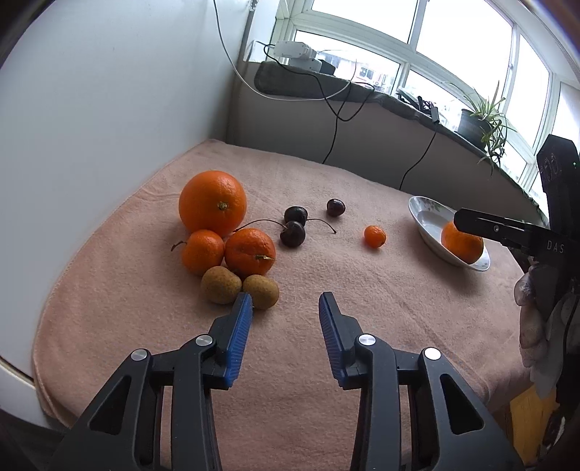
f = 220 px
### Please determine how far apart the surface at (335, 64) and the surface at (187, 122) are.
115.8 cm

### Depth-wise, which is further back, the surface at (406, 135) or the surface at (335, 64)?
the surface at (335, 64)

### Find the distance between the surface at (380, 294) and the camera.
19.5 cm

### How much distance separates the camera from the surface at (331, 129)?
49.5 cm

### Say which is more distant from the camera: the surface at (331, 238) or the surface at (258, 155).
the surface at (258, 155)

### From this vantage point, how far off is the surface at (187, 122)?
30.4 cm

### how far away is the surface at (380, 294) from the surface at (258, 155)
31.9 cm

